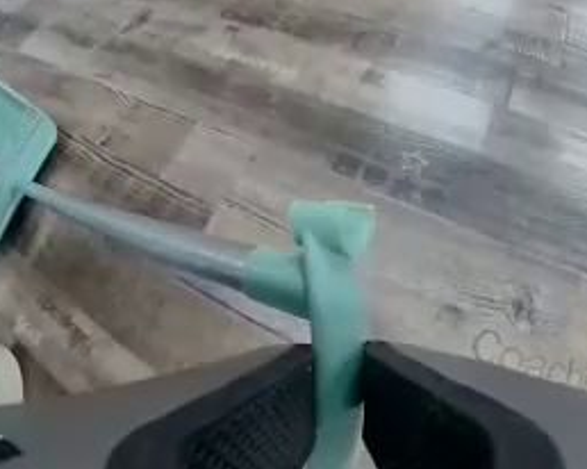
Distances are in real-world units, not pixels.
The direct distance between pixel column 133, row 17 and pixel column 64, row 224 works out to 45 cm.
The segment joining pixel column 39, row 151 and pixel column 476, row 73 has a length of 70 cm.
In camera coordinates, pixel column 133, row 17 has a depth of 61 cm.
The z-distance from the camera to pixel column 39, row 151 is 50 cm.
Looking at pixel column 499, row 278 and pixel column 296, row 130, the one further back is pixel column 296, row 130.
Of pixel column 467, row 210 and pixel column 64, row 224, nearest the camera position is pixel column 467, row 210.
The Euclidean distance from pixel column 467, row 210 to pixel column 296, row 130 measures 25 cm.
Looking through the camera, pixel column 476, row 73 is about 43 cm away.
